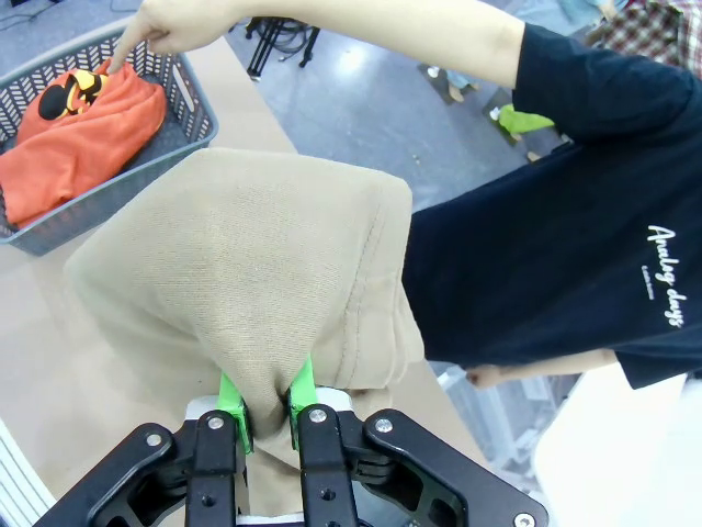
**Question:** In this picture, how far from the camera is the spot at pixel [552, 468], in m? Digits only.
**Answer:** 0.565

